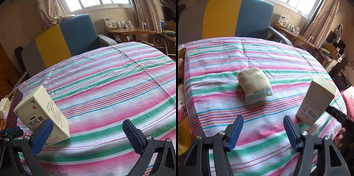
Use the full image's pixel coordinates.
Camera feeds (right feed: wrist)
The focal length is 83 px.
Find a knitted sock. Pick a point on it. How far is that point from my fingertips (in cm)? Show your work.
Where the fingertips would meet: pixel (262, 116), depth ≈ 13.1 cm
Knitted sock: pixel (254, 84), depth ≈ 15.5 cm
Forward = object depth - fingertip depth = 15.5 - 13.1 = 2.4 cm
Right of the fingertips ≈ -1.5 cm
Down from the fingertips ≈ -5.3 cm
Straight-line distance = √(forward² + right² + down²) = √(2.4² + (-1.5)² + (-5.3)²) = 6.0 cm
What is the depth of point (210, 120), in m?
0.120
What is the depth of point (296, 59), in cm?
35.8
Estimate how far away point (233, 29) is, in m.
0.612
